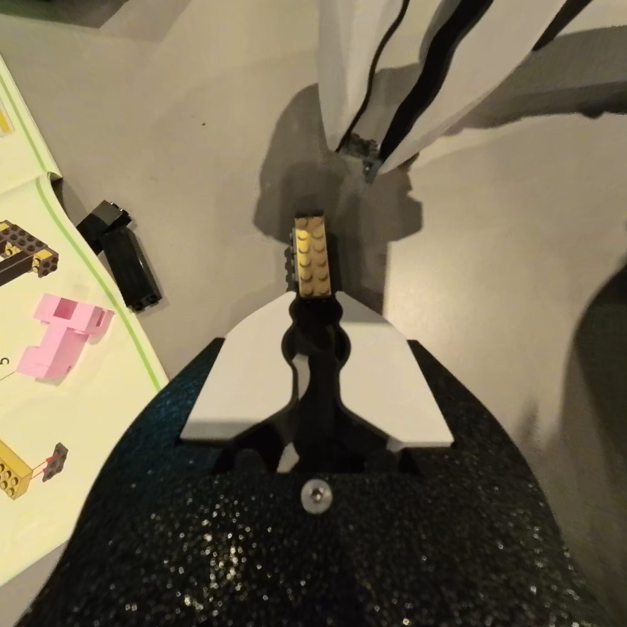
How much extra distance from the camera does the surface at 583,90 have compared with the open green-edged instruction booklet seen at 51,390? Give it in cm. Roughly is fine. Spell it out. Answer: Five centimetres.
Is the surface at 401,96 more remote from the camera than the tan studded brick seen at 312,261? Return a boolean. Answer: True
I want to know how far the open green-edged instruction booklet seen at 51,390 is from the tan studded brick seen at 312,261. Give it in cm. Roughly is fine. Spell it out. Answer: Fifteen centimetres.
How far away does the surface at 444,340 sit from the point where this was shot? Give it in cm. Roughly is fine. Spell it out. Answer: Fourteen centimetres.
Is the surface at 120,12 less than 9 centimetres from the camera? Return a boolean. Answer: False
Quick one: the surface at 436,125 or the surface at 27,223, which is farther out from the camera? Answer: The surface at 27,223.
